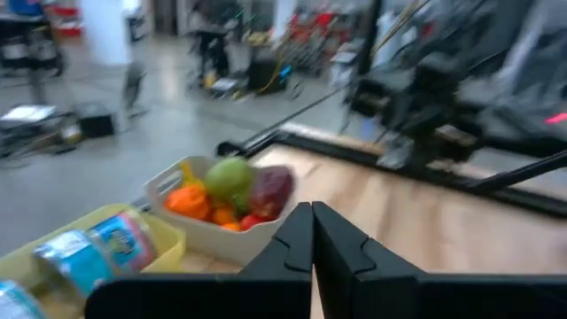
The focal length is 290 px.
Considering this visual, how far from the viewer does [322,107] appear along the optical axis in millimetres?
4215

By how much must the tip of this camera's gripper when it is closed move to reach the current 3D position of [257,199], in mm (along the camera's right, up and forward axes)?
(-46, -28, 251)

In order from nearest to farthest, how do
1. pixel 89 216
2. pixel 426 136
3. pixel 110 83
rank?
pixel 89 216 < pixel 426 136 < pixel 110 83

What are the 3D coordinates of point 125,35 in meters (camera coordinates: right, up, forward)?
(-2.608, 2.053, 4.613)

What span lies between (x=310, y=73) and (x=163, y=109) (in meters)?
2.442

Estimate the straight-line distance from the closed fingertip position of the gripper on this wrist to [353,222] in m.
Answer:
0.401

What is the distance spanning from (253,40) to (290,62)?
680 mm

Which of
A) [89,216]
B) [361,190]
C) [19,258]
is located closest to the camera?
[19,258]

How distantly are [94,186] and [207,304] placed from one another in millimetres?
2475

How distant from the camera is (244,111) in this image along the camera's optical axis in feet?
12.699

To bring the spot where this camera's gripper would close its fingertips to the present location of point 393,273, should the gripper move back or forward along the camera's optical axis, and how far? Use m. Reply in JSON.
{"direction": "back", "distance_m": 0.052}

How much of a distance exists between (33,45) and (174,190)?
13.749 ft

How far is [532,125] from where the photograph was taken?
78.8 centimetres

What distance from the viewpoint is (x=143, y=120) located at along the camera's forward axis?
331.8 centimetres

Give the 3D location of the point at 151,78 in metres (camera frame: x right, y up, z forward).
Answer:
(-2.242, 1.395, 4.741)

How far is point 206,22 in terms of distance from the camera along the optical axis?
400.0 cm

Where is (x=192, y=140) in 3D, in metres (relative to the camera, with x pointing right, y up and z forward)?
(-0.954, 0.224, 2.932)

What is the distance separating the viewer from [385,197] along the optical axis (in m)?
0.574

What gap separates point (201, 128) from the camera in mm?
3251

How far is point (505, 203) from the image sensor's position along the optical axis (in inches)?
23.07

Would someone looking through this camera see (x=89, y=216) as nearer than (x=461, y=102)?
Yes

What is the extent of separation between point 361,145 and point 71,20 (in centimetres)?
559.8

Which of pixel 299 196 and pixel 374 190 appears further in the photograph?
pixel 374 190

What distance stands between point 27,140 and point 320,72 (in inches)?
154.52

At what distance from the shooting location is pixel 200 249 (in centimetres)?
38.9

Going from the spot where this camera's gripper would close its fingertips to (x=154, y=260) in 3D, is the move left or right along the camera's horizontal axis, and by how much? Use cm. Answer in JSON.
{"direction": "left", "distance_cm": 15.5}

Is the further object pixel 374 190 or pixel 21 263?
pixel 374 190
